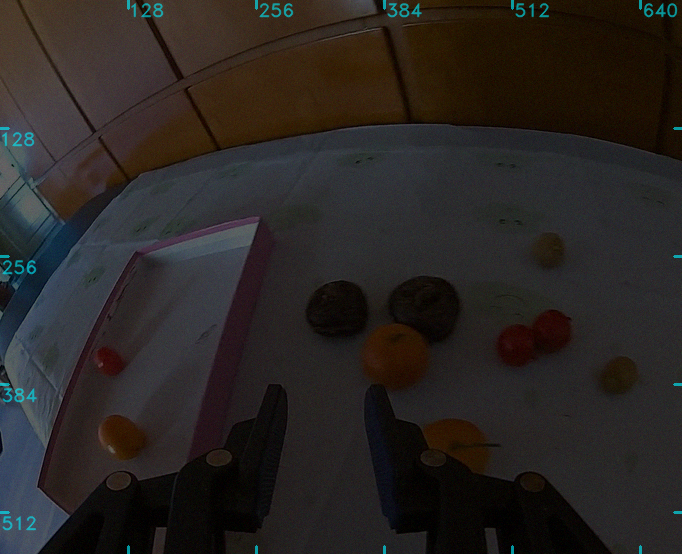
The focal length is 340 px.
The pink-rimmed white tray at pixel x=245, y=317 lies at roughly 26 cm from the camera.
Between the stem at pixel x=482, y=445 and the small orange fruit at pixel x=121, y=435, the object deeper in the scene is the small orange fruit.
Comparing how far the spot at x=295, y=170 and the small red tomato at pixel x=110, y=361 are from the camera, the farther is the spot at x=295, y=170.
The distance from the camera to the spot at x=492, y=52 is 32 cm.
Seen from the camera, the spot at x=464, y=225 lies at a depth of 28 cm.
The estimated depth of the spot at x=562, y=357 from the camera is 18 cm.
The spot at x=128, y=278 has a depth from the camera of 34 cm.
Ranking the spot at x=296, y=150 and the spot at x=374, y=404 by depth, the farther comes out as the spot at x=296, y=150.
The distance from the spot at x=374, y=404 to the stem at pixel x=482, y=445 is 8 cm.
